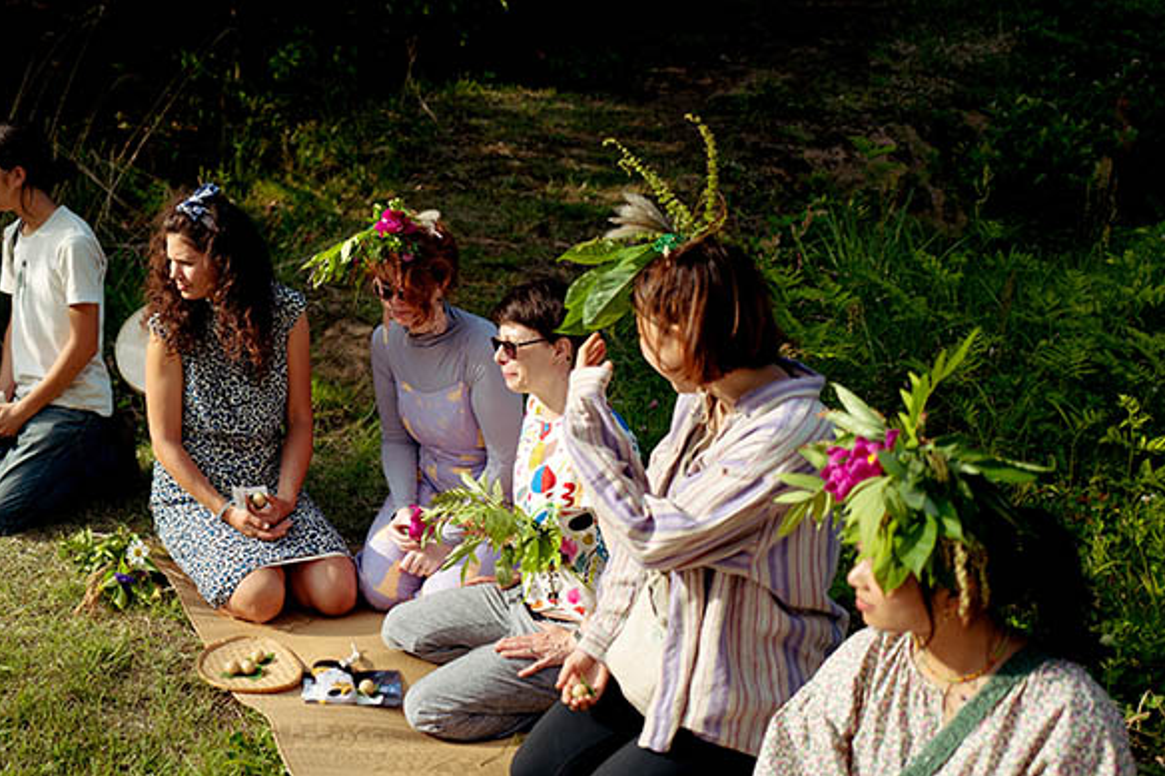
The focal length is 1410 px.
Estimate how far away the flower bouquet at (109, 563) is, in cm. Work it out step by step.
Endpoints: (60, 543), (167, 601)
Actual size ~ 41.5 cm
Size in the image = sqrt((167 - 60)**2 + (601 - 543)**2) = 122 px
Depth = focal length * actual size / size in the image = 1410 * 41.5 / 122 = 479.6 cm
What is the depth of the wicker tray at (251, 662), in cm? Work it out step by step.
Endpoints: (197, 666), (305, 666)
Actual size ~ 32.6 cm
Size in the image = 305 - 197 = 108 px
Depth = focal length * actual size / size in the image = 1410 * 32.6 / 108 = 425.6 cm
